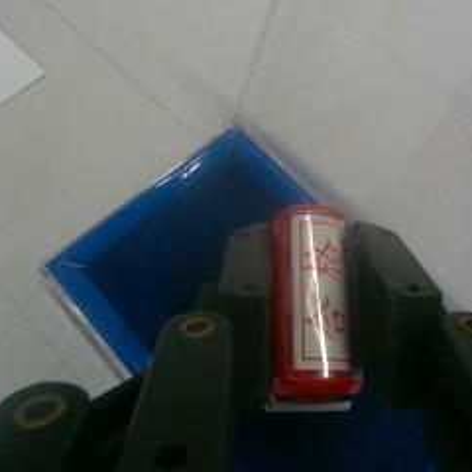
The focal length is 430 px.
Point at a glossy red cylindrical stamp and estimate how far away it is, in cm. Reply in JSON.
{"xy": [315, 366], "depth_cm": 8.7}
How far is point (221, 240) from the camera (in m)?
0.14
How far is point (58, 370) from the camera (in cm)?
14.1
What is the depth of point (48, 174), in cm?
16.8
